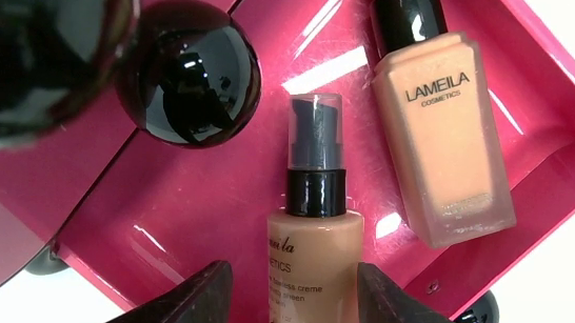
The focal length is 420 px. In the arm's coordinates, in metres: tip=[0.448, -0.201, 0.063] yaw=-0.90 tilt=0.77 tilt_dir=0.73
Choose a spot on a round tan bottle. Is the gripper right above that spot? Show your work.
Round tan bottle: at (313, 274)
Spot straight below the gripper: (292, 271)
Error right in the picture: about 0.009 m
Error up in the picture: about 0.000 m
Picture right, in the arm's axes = (cos(yaw), sin(yaw)) = (cos(-0.90), sin(-0.90)) = (0.622, -0.783)
Picture up, in the arm's axes = (-sin(yaw), cos(yaw)) = (0.783, 0.622)
Move = error right * picture right + error up * picture up = 0.009 * (0.622, -0.783) + 0.000 * (0.783, 0.622) = (0.006, -0.007) m
Target = tip + move = (0.448, -0.201) + (0.006, -0.007) = (0.454, -0.208) m
Length of the move = sqrt(0.006^2 + (-0.007)^2) = 0.009 m
Lined up (within 0.02 m)? 0.009 < 0.02, so yes
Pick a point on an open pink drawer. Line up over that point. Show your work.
Open pink drawer: at (178, 231)
Spot straight below the gripper: (292, 271)
Error right in the picture: about -0.052 m
Error up in the picture: about 0.010 m
Picture right, in the arm's axes = (cos(yaw), sin(yaw)) = (cos(-0.90), sin(-0.90)) = (0.622, -0.783)
Picture up, in the arm's axes = (-sin(yaw), cos(yaw)) = (0.783, 0.622)
Move = error right * picture right + error up * picture up = -0.052 * (0.622, -0.783) + 0.010 * (0.783, 0.622) = (-0.025, 0.047) m
Target = tip + move = (0.448, -0.201) + (-0.025, 0.047) = (0.423, -0.154) m
Length of the move = sqrt((-0.025)^2 + 0.047^2) = 0.053 m
Lined up already (within 0.02 m)? 0.053 >= 0.02, so no
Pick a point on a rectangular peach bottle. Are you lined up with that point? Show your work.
Rectangular peach bottle: at (443, 137)
Spot straight below the gripper: (292, 271)
Error right in the picture: about 0.053 m
Error up in the picture: about 0.047 m
Picture right, in the arm's axes = (cos(yaw), sin(yaw)) = (cos(-0.90), sin(-0.90)) = (0.622, -0.783)
Picture up, in the arm's axes = (-sin(yaw), cos(yaw)) = (0.783, 0.622)
Move = error right * picture right + error up * picture up = 0.053 * (0.622, -0.783) + 0.047 * (0.783, 0.622) = (0.070, -0.012) m
Target = tip + move = (0.448, -0.201) + (0.070, -0.012) = (0.518, -0.213) m
Length of the move = sqrt(0.070^2 + (-0.012)^2) = 0.071 m
Lined up (within 0.02 m)? 0.071 >= 0.02, so no
